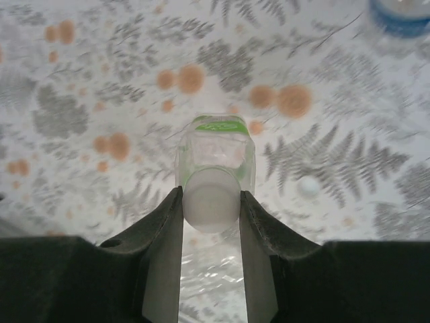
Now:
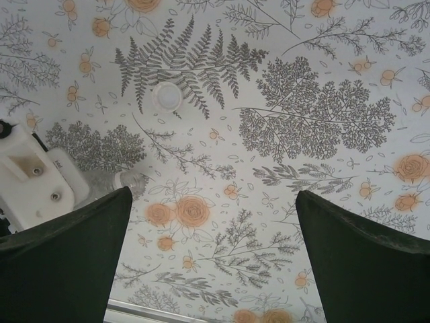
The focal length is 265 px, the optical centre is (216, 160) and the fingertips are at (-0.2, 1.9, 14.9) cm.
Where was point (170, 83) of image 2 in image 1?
[311, 175]
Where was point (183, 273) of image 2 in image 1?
out of view
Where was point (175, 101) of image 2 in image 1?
[314, 191]
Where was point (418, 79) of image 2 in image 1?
out of view
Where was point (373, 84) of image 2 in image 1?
out of view
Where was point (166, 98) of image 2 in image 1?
[306, 188]
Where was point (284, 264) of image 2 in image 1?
out of view
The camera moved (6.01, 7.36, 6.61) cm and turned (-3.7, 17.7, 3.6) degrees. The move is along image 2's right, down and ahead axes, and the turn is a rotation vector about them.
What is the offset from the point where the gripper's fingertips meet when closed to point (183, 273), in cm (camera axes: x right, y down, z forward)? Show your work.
Same point in image 1: out of view, so can't triangulate
Depth ≈ 33.1 cm
Right of the camera = (x - centre x) * depth / focal length = (183 - 216) * 33.1 / 265 = -4.1 cm
Down from the camera = (y - centre y) * depth / focal length = (273 - 160) * 33.1 / 265 = 14.1 cm
From the fingertips = (right, down, depth) - fingertips = (-4.1, 14.1, 33.1) - (-0.2, 1.9, 14.9) = (-3.9, 12.2, 18.2) cm
Between the fingers? no
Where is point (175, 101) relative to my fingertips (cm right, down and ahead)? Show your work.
Same point in image 1: (314, 191)
Lens distortion: small
Without the rotation = (314, 191) rotated by (3.7, -17.7, -3.6) degrees = (229, 169)
Shift in y = 169 - 101 = 68 px
Pixels from centre = 169 - 160 = 9 px
Depth = (focal length * move down - pixels from centre * move ahead) / shift = (265 * 7.36 - 9 * 6.61) / 68 = (1950.4 - 59.49) / 68 = 1890.91 / 68 = 27.8 cm
Right of the camera = (x - centre x) * depth / focal length = (175 - 216) * 27.8 / 265 = -4.3 cm
Down from the camera = (y - centre y) * depth / focal length = (101 - 160) * 27.8 / 265 = -6.2 cm
From the fingertips = (right, down, depth) - fingertips = (-4.3, -6.2, 27.8) - (-0.2, 1.9, 14.9) = (-4.1, -8.1, 12.9) cm
Between the fingers? no
